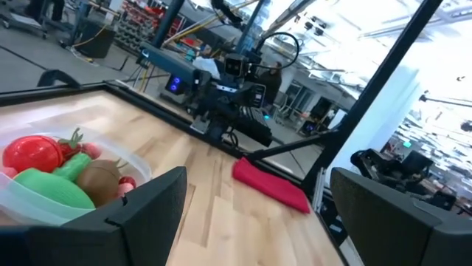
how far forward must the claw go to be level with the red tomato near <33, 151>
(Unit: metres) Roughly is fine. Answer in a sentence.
The red tomato near <33, 151> lies ahead of the gripper tips, along the gripper axis, by 0.15 metres.
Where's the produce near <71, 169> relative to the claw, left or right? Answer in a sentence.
Compared with the jaws, the produce near <71, 169> is off to the left.
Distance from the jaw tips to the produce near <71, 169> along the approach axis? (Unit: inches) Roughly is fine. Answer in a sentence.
The gripper's remaining advance to be level with the produce near <71, 169> is 6 inches.
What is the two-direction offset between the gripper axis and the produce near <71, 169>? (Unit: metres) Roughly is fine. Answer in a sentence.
Aligning the claw with the produce near <71, 169> in the gripper's frame takes 0.21 metres to the left and 0.08 metres down.
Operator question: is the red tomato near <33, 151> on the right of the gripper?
no
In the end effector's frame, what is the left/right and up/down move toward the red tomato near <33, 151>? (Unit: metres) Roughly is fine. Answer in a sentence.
The sideways and vertical offset from the gripper's axis to the red tomato near <33, 151> is 0.25 metres to the left and 0.06 metres down.
